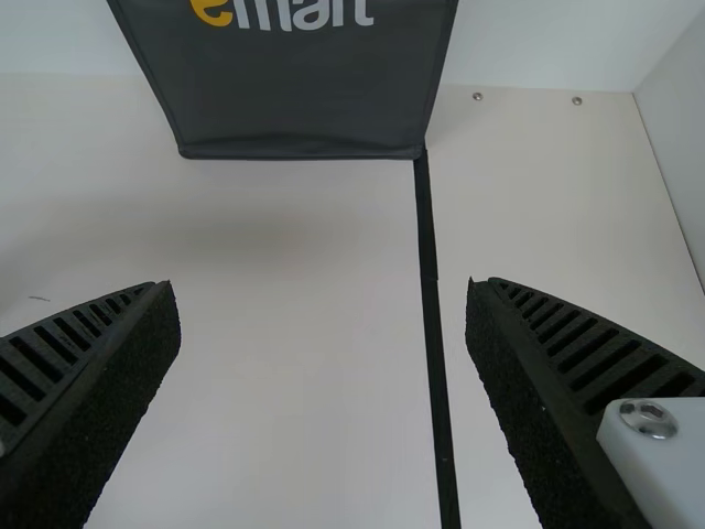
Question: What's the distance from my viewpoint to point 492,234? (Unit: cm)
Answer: Around 49.7 cm

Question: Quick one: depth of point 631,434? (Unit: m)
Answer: Around 0.060 m

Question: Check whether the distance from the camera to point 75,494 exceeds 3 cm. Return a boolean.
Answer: True

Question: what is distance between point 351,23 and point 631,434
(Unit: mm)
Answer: Around 378 mm

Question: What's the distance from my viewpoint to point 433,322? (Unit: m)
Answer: Around 0.449 m

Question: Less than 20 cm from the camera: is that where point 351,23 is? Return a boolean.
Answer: False

